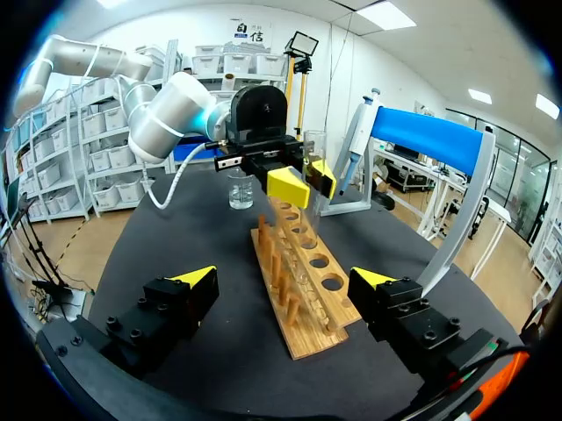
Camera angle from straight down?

60°

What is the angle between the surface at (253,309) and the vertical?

90°

